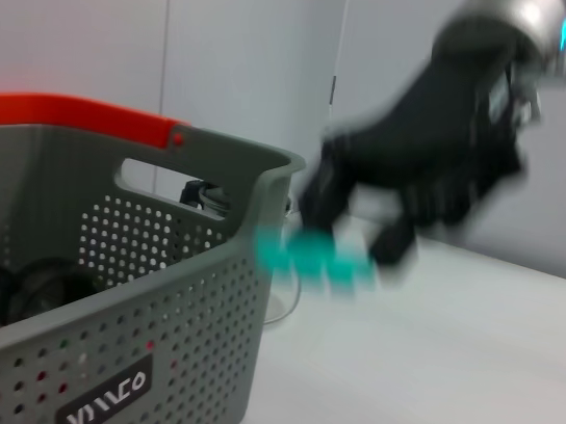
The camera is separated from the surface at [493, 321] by 68 centimetres.
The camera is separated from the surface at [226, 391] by 39 centimetres.
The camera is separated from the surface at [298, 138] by 90 centimetres.
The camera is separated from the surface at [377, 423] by 47 centimetres.
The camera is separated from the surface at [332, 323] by 62 centimetres.
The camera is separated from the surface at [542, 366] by 60 centimetres.
